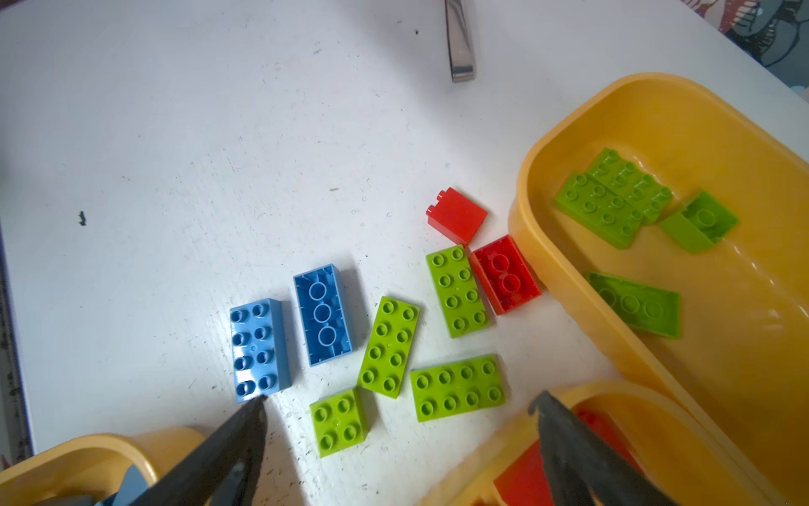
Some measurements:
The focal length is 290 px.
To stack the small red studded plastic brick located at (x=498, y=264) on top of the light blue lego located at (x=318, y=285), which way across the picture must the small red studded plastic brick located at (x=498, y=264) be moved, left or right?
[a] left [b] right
a
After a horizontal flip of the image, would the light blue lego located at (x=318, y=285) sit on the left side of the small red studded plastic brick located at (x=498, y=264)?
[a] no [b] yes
a
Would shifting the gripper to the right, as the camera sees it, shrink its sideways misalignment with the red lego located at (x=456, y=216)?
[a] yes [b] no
a
